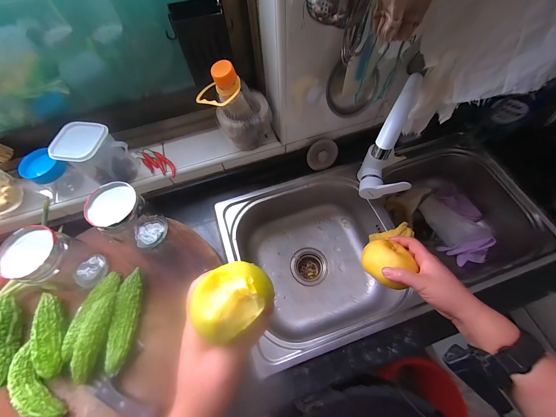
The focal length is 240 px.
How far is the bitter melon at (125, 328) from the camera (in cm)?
44.0
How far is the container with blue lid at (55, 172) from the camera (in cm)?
52.2
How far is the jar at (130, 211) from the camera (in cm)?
45.9
